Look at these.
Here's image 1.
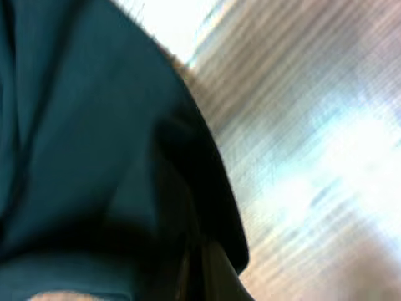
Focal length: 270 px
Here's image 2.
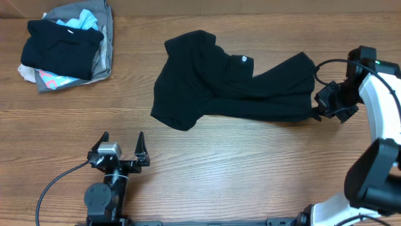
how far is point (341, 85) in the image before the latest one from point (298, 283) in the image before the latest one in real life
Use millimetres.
184 mm
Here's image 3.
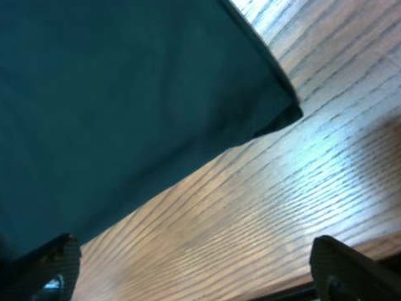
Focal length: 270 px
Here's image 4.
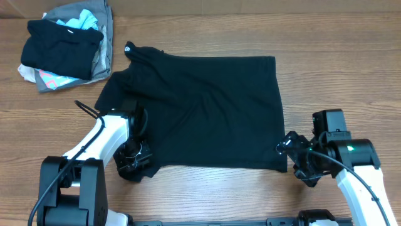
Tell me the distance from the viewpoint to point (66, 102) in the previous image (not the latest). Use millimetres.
232 mm
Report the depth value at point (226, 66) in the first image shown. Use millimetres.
167 mm
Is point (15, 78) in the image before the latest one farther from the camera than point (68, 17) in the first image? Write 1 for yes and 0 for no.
1
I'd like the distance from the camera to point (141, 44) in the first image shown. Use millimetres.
161 mm
